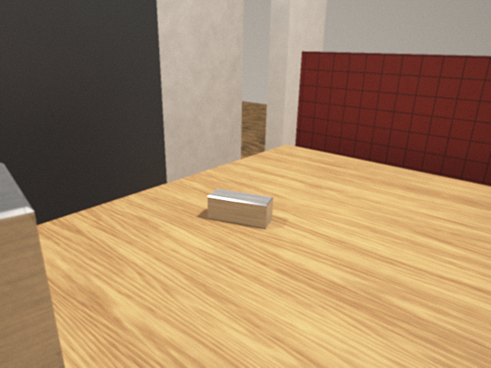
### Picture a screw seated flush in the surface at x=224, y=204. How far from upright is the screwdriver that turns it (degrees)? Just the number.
90

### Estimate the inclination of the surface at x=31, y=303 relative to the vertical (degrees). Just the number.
0

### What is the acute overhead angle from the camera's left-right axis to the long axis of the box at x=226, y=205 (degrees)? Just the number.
20

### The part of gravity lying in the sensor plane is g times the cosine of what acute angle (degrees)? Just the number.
20

